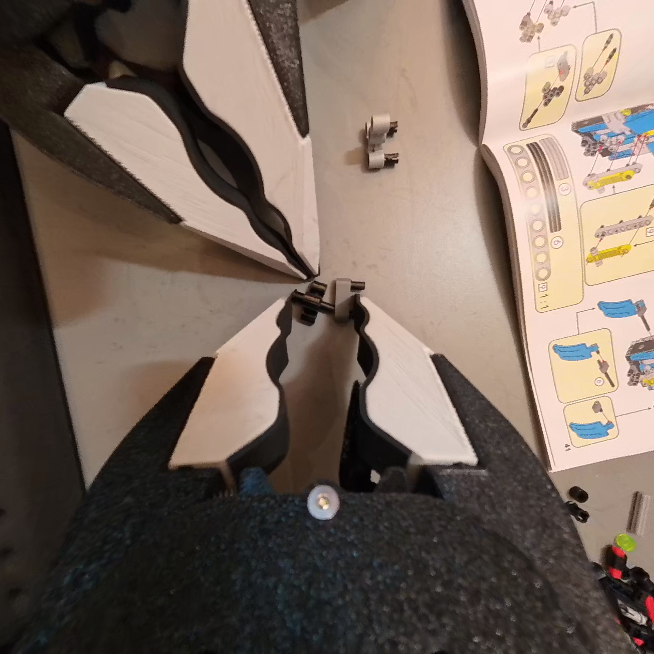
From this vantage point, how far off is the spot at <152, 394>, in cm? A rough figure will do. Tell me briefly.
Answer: Around 16 centimeters.
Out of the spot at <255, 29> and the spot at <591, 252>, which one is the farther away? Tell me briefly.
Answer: That would be the spot at <591, 252>.
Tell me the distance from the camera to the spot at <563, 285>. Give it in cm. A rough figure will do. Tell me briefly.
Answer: 14 centimeters or so.
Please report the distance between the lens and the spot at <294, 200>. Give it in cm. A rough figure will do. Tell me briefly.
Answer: 11 centimeters from the camera.
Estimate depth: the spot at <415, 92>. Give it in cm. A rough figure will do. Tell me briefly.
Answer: Roughly 15 centimeters.
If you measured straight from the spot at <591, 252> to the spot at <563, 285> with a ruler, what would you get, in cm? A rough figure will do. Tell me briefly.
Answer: Around 2 centimeters, point to point.
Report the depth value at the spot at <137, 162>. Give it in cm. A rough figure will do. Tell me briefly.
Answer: 9 centimeters from the camera.
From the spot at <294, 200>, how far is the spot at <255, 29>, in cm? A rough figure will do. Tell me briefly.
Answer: roughly 5 centimeters
